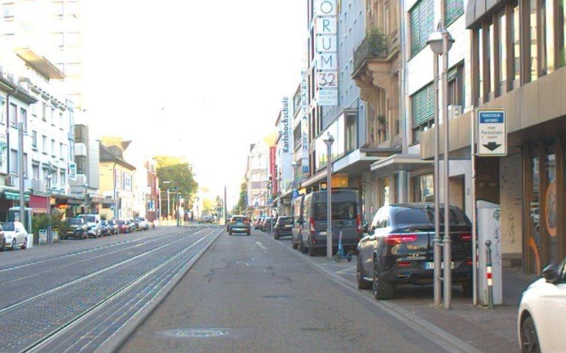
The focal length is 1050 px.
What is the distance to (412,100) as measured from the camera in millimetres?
41329

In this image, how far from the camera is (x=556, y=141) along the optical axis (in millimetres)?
22608

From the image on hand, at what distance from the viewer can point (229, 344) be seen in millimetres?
12644

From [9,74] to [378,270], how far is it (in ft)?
212

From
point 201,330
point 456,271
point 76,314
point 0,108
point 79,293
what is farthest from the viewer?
point 0,108

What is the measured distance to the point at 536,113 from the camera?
62.5 feet

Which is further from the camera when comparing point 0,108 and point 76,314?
point 0,108

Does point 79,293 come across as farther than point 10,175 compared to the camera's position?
No

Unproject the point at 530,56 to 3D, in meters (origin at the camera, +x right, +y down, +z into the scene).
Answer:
(5.88, -2.71, 25.27)

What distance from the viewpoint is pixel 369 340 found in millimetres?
13158

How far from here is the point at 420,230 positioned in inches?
745

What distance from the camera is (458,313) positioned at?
16.2 meters

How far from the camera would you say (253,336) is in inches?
534

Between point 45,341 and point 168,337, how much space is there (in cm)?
158

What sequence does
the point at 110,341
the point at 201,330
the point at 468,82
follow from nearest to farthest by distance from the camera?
the point at 110,341 < the point at 201,330 < the point at 468,82

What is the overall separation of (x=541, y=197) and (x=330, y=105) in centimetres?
4384

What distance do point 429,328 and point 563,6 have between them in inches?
409

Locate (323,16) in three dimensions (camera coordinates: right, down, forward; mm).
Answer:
(2618, -9752, 67519)

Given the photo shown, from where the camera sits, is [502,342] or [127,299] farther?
[127,299]

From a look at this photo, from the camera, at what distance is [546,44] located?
23869 mm

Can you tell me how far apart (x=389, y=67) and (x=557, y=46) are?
75.9 feet

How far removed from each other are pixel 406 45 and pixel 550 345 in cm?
3293

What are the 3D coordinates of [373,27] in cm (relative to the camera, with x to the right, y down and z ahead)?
(431, -681, 5067)
